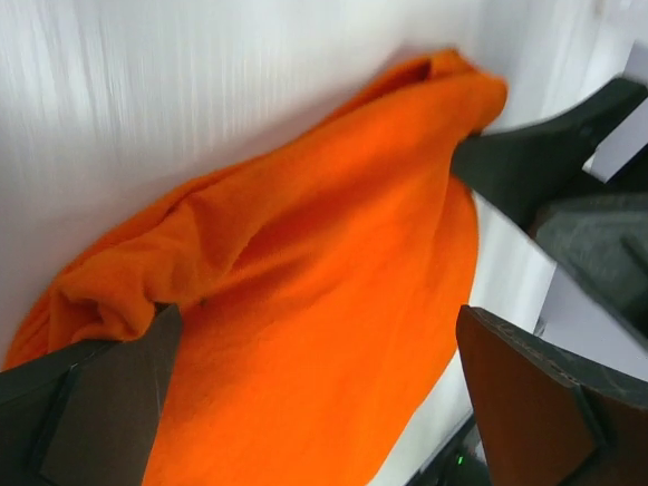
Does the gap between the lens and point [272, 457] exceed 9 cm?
Yes
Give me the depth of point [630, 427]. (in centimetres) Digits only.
6.5
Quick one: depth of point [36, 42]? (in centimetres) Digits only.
10.2
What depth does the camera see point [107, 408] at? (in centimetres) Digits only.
9.9
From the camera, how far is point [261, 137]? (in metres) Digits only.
0.160
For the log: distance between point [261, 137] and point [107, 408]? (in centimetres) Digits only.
9.5
